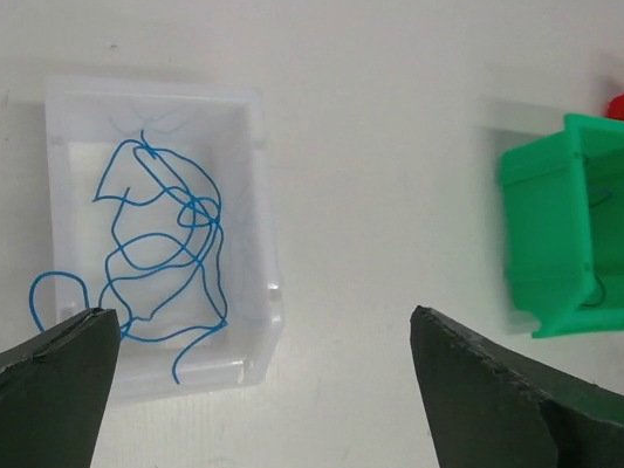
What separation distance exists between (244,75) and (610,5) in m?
0.453

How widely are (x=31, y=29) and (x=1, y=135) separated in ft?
0.242

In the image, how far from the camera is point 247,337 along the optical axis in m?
0.311

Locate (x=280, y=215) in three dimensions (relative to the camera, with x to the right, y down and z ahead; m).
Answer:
(-0.024, -0.013, 0.377)

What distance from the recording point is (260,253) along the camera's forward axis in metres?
0.285

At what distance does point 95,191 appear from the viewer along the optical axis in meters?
0.320

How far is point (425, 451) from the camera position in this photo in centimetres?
40.3

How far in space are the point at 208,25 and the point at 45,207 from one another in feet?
0.586

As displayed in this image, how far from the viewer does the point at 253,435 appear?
13.51 inches

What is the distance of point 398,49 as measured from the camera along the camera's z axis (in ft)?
1.484

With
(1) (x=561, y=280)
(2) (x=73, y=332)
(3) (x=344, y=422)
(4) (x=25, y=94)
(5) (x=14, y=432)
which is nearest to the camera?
(5) (x=14, y=432)

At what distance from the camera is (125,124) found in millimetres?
304

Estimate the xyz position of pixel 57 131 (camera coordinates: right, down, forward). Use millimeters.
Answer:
(-128, -52, 247)

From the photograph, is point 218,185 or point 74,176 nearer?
point 74,176

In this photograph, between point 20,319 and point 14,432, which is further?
point 20,319

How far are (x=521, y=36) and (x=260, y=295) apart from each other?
0.402 meters

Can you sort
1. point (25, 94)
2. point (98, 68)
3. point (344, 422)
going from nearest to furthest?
point (25, 94), point (98, 68), point (344, 422)

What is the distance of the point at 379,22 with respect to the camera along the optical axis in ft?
1.467

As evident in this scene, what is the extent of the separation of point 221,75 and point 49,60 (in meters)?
0.117

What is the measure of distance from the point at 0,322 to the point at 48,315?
27 millimetres

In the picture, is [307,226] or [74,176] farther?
[307,226]

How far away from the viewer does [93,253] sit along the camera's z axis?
0.312 m

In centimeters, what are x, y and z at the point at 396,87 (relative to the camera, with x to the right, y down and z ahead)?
(7.0, -12.4, 44.4)
